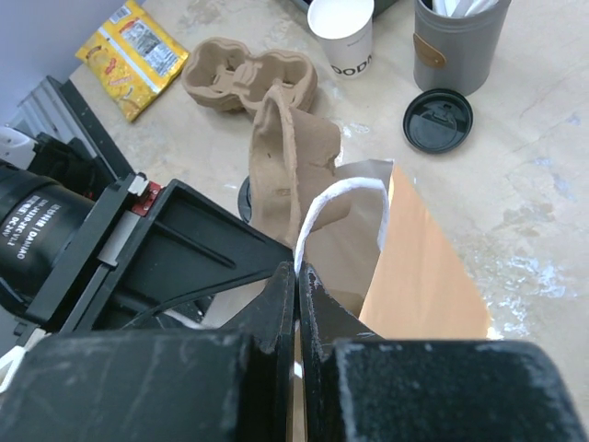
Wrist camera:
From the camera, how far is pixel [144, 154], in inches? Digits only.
25.9

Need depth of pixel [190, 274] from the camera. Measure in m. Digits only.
0.187

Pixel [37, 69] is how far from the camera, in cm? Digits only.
75.5

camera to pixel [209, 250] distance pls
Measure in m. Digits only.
0.192

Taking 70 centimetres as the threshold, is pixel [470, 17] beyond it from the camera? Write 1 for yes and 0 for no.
0

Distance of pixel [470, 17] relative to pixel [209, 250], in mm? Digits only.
378

